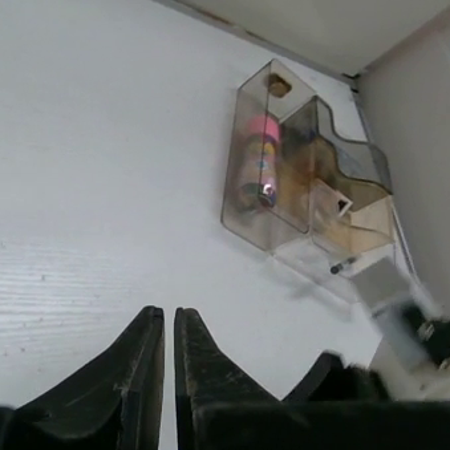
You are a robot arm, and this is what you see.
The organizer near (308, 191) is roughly 0.257 meters across.
